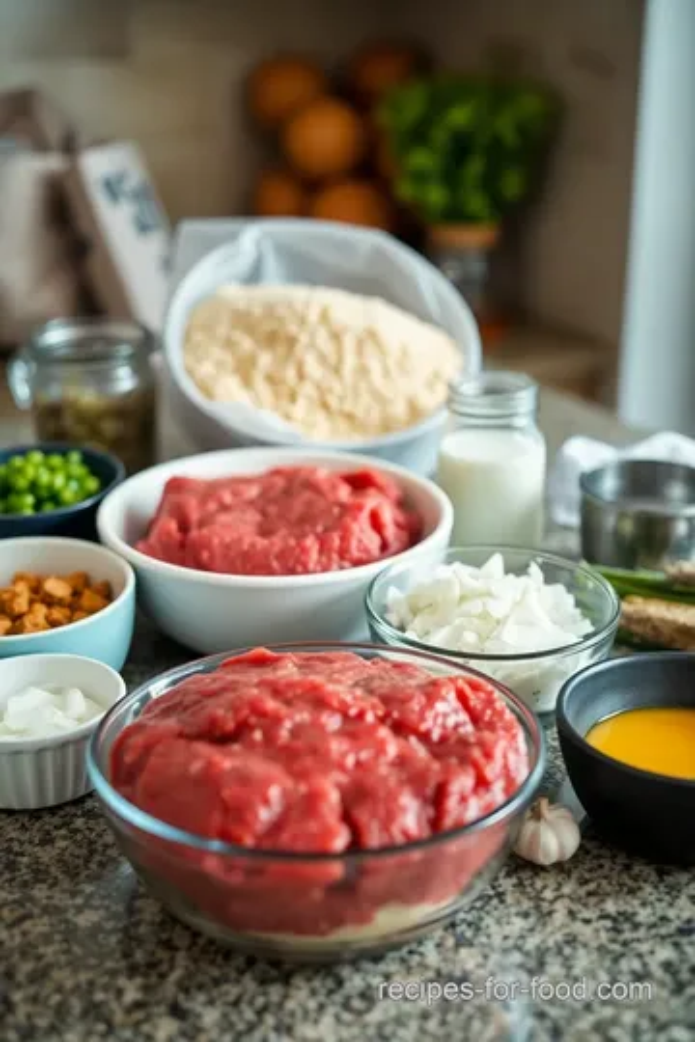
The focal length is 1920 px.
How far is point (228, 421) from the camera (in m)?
1.31
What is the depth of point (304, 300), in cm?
137.6
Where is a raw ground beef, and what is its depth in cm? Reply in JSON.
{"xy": [321, 784], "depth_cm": 87.0}
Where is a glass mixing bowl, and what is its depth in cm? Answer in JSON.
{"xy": [311, 878], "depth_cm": 83.8}
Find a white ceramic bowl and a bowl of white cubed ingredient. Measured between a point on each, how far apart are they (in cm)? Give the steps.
White ceramic bowl: pixel (255, 595), depth ≈ 108.8 cm
Bowl of white cubed ingredient: pixel (499, 614), depth ≈ 105.3 cm
Difference across the image ≈ 13.6 cm
Depth difference = 108.8 - 105.3 = 3.5 cm
Straight-line distance = √(difference across the image² + depth difference²) = √(13.6² + 3.5²) = 14.0 cm
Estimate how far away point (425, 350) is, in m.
1.38
